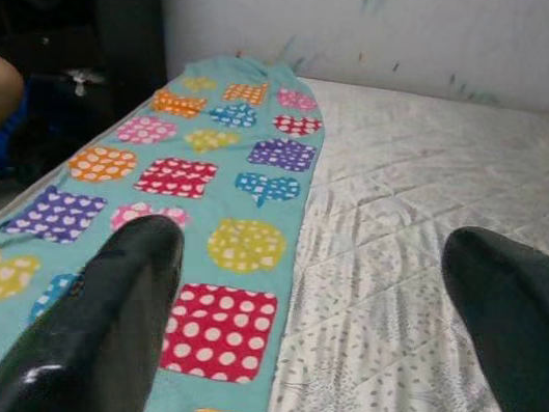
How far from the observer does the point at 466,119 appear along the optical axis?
1218 mm

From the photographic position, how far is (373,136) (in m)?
1.054

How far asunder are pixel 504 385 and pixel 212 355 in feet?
1.511

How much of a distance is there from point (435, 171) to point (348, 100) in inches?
17.28

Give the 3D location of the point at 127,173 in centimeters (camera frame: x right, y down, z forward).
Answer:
(-28.1, -6.1, 81.8)

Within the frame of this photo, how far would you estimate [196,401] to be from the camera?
44.7 cm

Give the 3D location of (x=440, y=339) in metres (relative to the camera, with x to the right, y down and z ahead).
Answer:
(0.216, 0.174, 0.535)

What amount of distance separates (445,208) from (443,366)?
0.379 meters

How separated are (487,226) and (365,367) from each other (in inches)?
16.34

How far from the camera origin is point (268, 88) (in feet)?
4.063

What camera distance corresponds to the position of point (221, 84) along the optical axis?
48.60 inches

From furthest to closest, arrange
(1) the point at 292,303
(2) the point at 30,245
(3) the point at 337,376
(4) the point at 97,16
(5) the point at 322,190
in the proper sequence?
(4) the point at 97,16
(5) the point at 322,190
(2) the point at 30,245
(1) the point at 292,303
(3) the point at 337,376

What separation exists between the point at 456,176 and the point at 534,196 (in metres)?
0.162

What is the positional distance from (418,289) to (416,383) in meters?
0.162

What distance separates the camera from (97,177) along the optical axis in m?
0.799

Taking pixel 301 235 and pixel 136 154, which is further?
pixel 136 154

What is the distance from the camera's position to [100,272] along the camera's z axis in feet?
0.238

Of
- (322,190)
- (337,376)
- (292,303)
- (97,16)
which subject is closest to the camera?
(337,376)

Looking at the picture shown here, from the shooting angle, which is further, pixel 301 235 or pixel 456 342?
pixel 301 235

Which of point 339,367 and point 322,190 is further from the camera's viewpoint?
point 322,190

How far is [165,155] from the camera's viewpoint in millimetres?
887

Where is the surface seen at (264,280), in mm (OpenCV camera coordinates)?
(-14, 107, 603)

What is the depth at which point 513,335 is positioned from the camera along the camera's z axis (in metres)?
0.073
